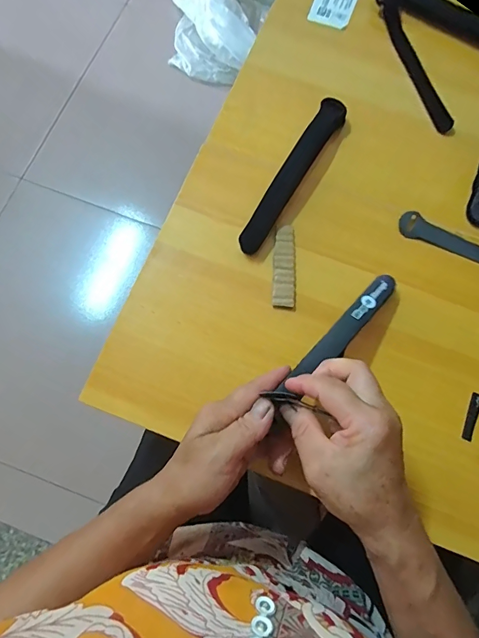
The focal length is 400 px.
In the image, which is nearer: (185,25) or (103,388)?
(103,388)

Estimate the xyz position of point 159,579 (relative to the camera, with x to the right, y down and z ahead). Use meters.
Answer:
(-0.048, 0.156, 0.236)

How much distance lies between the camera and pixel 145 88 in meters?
1.31

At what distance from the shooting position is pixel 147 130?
1.38 m

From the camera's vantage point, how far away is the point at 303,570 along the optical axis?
0.36 m

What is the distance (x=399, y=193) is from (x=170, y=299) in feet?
0.87

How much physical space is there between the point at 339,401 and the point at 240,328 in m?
0.14

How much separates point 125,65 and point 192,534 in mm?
1323

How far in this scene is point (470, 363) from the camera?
37.1 cm

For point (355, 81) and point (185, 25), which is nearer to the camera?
point (355, 81)

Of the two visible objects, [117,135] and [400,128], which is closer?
[400,128]

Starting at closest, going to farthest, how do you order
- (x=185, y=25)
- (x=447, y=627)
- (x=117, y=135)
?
(x=447, y=627)
(x=185, y=25)
(x=117, y=135)

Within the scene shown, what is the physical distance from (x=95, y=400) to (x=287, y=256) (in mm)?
227

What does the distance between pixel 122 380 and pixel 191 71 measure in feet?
3.51

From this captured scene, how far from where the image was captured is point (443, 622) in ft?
0.80

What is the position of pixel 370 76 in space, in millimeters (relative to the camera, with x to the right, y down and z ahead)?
(153, -282, 481)

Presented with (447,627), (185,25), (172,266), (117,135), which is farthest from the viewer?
(117,135)

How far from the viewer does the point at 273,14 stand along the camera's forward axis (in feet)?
1.64

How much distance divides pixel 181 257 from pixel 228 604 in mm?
297

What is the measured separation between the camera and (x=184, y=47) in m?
1.16

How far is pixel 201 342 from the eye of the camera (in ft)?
1.25

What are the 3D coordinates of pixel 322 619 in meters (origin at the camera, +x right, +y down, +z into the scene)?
(0.048, 0.174, 0.226)

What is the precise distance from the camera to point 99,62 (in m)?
1.19
